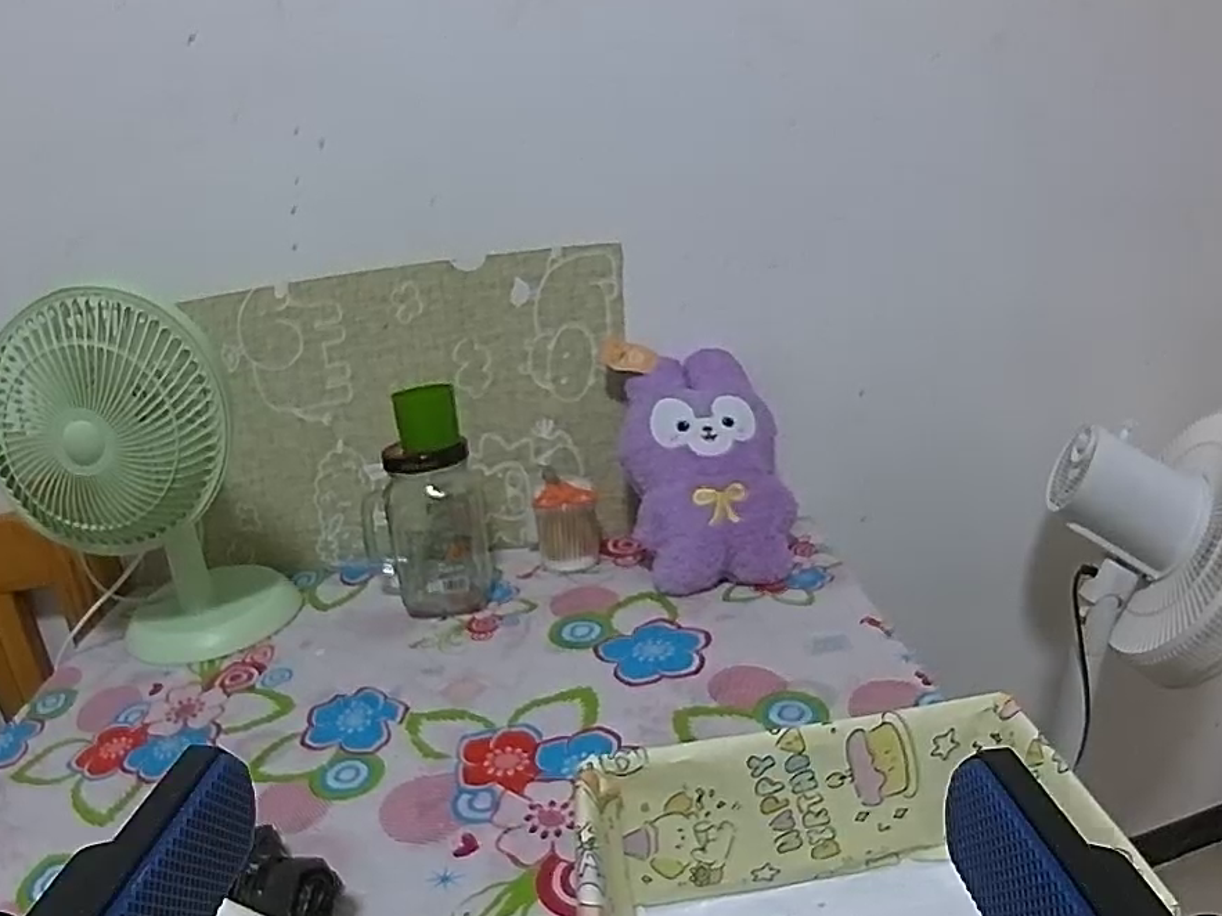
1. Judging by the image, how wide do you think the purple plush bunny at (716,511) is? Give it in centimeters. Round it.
12 cm
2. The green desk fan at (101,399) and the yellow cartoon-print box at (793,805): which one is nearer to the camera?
the yellow cartoon-print box
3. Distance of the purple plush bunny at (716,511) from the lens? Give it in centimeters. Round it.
69 cm
